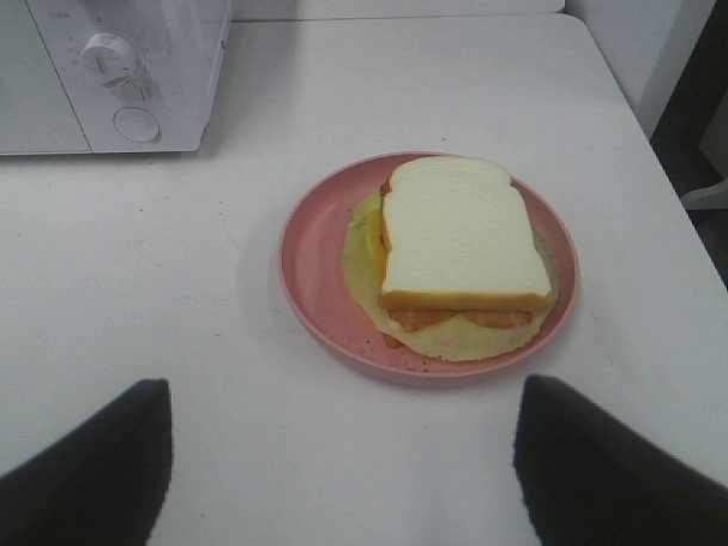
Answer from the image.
lateral gap from the jaws to the round button near column 137, row 125: left by 16.2 centimeters
approach-axis distance from the gripper tips to the pink plate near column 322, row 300: 29.4 centimeters
TCP centering move for the knob near column 110, row 59: left by 16.0 centimeters, up by 5.5 centimeters
L/R offset from the jaws to the sandwich: right by 7.4 centimeters
left or right from the jaws to the pink plate: left
TCP to the knob near column 110, row 59 along tool axis: 35.8 centimeters
